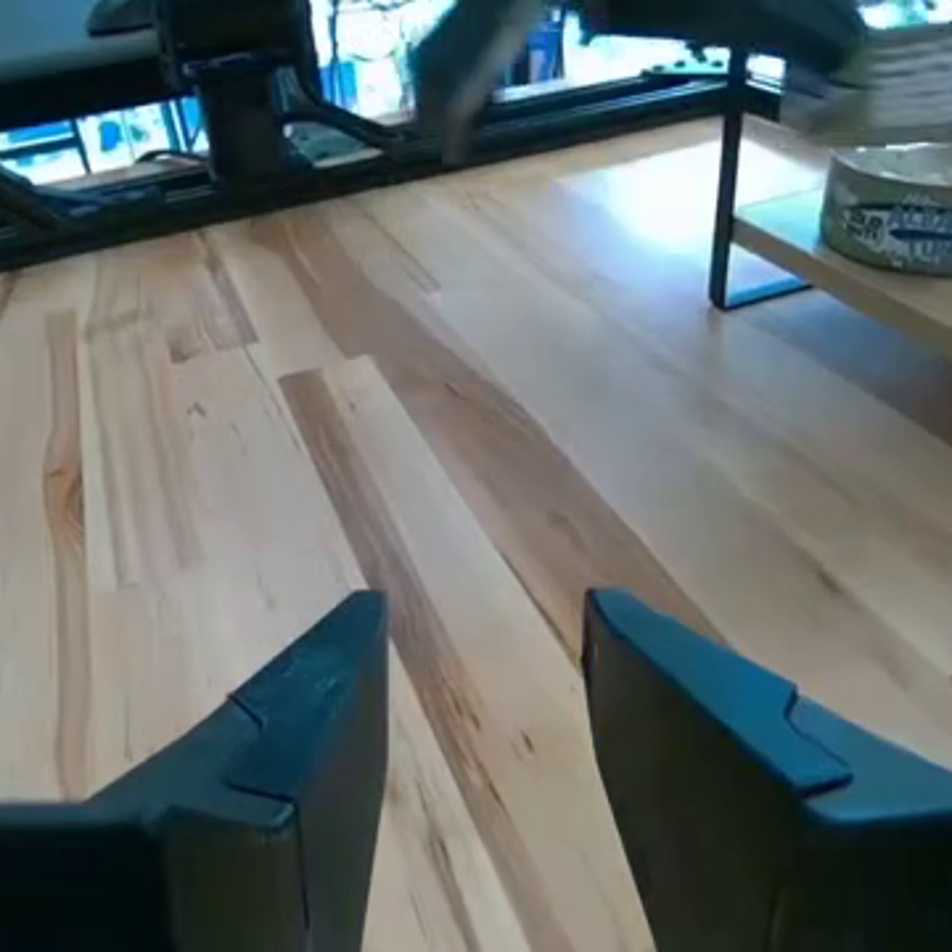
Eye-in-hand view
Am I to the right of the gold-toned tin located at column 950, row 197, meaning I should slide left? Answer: No
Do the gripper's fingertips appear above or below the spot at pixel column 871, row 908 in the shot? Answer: Above
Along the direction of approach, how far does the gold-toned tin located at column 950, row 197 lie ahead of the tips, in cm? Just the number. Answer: 21.3
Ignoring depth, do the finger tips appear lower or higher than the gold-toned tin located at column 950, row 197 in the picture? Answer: Lower
